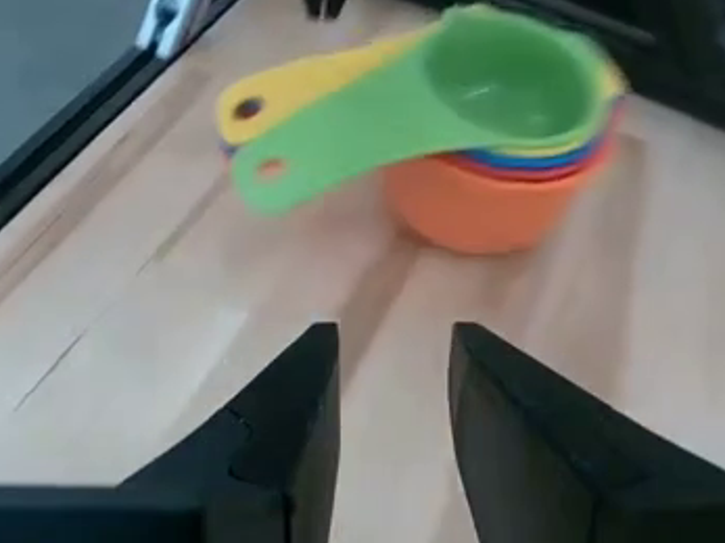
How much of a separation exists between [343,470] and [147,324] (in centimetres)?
8.5

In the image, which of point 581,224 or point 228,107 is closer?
point 228,107

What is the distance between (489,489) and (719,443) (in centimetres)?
19.6

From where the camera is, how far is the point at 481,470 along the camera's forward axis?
9.0 cm

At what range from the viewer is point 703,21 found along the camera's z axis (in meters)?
0.317

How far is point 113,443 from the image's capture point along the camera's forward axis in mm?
214

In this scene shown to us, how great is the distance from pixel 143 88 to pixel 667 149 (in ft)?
0.818

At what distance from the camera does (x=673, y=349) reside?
266 mm

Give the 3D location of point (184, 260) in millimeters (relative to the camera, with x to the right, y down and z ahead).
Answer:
(-68, -5, 256)

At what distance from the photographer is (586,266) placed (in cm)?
28.2

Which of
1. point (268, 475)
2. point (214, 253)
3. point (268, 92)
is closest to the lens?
point (268, 475)

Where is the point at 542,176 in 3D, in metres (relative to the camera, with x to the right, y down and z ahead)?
(0.062, -0.033, 0.236)

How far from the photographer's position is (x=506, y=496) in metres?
0.082

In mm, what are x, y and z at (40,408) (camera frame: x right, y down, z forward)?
(-104, 44, 216)

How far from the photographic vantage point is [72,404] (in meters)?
0.219

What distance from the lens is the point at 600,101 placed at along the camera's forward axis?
9.52 inches

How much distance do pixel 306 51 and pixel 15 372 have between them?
201 millimetres

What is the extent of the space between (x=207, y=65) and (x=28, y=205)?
4.29 inches

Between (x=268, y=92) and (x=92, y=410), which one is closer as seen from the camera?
(x=92, y=410)

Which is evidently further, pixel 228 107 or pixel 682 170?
pixel 682 170

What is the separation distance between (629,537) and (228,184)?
0.797 feet

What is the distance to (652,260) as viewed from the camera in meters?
0.289

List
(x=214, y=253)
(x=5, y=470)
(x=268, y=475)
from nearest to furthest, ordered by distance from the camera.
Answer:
1. (x=268, y=475)
2. (x=5, y=470)
3. (x=214, y=253)
